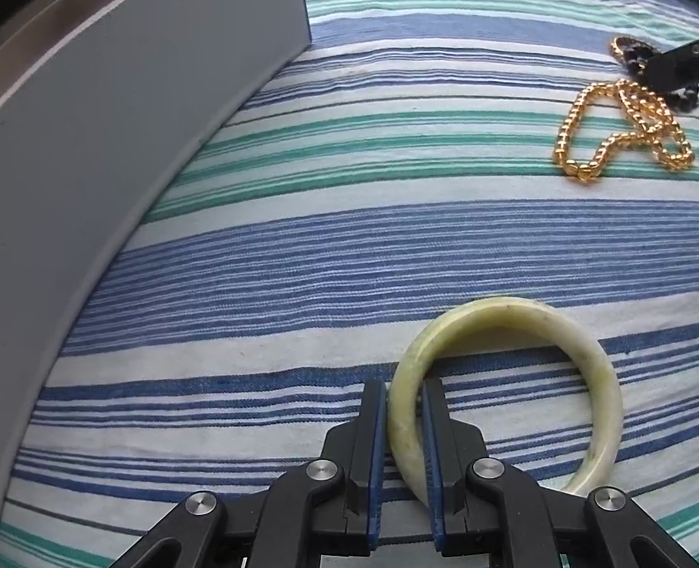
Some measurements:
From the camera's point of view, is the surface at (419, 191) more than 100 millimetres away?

Yes

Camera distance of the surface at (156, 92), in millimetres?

156 millimetres

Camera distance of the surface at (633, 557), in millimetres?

41 millimetres

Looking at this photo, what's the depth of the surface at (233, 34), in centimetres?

18.0 centimetres

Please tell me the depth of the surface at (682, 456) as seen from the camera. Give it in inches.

3.7 inches

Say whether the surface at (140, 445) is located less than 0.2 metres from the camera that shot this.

Yes

